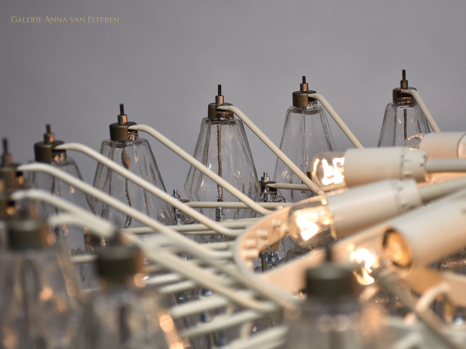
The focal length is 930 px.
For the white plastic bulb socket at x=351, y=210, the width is 0.028 m.
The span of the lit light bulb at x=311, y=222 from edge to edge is 0.041 m.
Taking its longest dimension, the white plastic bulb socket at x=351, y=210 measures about 0.092 m.
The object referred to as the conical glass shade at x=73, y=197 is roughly 0.114 m long.
